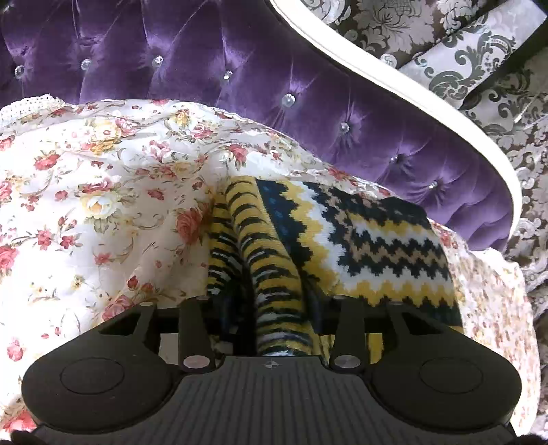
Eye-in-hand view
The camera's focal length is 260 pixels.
Depth estimate for the floral sheet seen at (86, 192), please. Give it in metres. A rough figure will do. Answer in a sentence.
Answer:
The distance from the camera to the floral sheet seen at (86, 192) is 0.14 metres.
depth check: pixel (260, 66) beyond pixel (64, 259)? Yes or no?
Answer:
Yes
What's farther from the viewpoint: pixel (208, 166) or pixel (391, 50)? Answer in a sentence.
Answer:
Comparing pixel (391, 50) and pixel (208, 166), the more distant object is pixel (391, 50).
